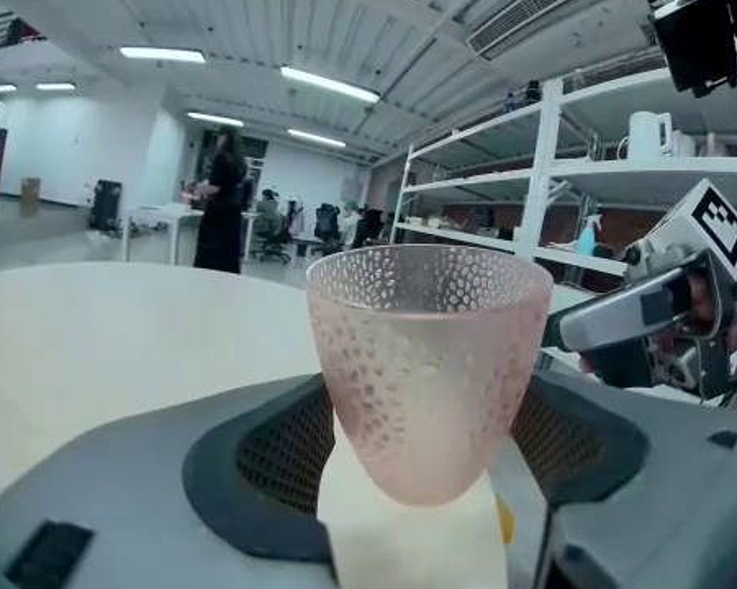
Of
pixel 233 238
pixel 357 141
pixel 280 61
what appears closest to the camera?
pixel 233 238

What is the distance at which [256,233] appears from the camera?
4.11m

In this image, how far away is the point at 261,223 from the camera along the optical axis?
3999 millimetres

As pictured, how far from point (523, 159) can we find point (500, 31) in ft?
3.65

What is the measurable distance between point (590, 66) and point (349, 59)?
2698mm

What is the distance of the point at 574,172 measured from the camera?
2.628 feet

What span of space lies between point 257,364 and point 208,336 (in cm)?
11.7

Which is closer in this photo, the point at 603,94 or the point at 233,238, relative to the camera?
the point at 603,94

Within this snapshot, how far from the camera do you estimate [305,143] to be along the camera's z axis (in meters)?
4.98

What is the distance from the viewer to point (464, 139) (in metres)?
1.78

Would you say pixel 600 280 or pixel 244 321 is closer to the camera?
pixel 244 321

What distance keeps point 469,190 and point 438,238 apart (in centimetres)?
110.5

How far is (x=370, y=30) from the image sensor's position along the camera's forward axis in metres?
1.70

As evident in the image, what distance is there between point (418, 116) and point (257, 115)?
3.54 meters

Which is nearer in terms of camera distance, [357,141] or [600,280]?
[600,280]

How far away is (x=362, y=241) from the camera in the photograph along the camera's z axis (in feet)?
10.88

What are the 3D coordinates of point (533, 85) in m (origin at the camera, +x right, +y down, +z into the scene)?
(1.018, -1.355, 1.017)

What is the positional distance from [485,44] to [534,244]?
1.79m

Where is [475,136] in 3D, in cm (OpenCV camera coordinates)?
(85.2, -131.2, 165.0)

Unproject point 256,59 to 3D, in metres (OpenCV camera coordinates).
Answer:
(-1.785, -3.145, 2.514)

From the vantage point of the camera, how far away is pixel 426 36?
4.598 feet

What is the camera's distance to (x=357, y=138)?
481.5 centimetres

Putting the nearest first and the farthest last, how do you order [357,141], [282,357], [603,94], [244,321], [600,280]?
[282,357] → [244,321] → [603,94] → [600,280] → [357,141]
